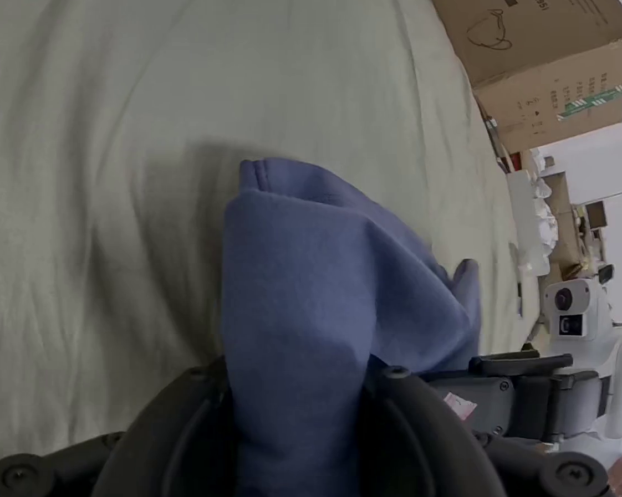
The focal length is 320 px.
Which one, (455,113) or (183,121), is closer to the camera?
(183,121)

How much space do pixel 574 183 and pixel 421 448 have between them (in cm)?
274.7

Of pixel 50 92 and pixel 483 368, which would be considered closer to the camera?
pixel 50 92

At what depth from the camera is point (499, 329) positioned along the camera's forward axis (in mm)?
401

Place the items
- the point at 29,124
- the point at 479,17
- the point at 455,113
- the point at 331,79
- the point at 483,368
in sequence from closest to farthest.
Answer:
the point at 29,124 < the point at 483,368 < the point at 331,79 < the point at 455,113 < the point at 479,17

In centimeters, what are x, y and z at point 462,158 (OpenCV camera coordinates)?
(20.2, -11.7, 37.8)

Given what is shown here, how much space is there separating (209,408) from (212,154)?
8.7 cm

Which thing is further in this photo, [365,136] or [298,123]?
[365,136]

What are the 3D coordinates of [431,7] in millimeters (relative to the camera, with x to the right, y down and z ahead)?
(313, -601, 605)

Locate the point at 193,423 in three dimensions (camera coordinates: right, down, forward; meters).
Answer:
(-0.029, 0.044, 0.068)

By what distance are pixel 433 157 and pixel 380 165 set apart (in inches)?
4.68

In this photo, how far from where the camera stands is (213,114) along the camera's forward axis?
114 millimetres

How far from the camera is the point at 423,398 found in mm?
77

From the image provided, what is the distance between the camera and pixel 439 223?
0.869 feet

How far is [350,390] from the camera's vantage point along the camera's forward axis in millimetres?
87

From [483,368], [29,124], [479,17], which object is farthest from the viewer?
[479,17]

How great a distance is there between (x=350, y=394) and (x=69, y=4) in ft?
0.546

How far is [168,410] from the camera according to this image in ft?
0.227

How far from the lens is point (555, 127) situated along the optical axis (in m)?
0.778

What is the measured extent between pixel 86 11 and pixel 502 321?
21.73 inches

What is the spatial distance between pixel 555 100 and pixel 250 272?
0.974m

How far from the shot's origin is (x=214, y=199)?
0.111 m

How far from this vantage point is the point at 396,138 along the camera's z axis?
228mm
